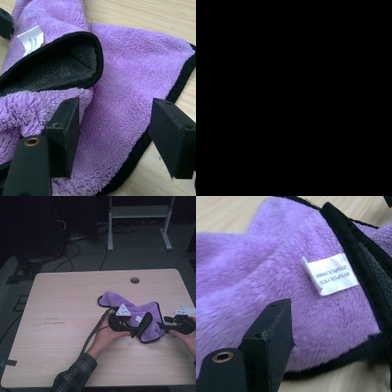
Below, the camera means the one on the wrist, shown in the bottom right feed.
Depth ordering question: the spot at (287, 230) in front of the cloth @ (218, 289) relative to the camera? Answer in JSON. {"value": false}
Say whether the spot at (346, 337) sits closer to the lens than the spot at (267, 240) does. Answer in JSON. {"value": true}
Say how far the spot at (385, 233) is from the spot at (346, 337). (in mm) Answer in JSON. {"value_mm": 82}
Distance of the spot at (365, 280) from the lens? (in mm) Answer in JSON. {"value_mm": 124}
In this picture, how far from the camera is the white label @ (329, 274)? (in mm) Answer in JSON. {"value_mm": 128}
